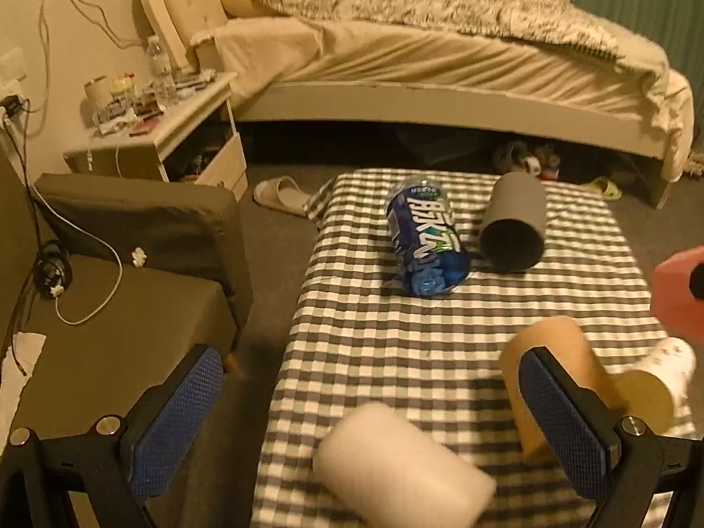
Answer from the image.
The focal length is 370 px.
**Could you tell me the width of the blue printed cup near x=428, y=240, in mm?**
Close to 58 mm.

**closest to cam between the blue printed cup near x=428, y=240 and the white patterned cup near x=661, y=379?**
The white patterned cup is closest.

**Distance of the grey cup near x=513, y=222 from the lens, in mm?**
Looks like 337 mm.

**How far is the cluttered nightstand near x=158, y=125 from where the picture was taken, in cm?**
75.6 cm, roughly.

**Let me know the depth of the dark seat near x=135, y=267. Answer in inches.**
About 24.9 in from the camera.

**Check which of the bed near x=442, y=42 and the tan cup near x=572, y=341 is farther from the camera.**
The bed.

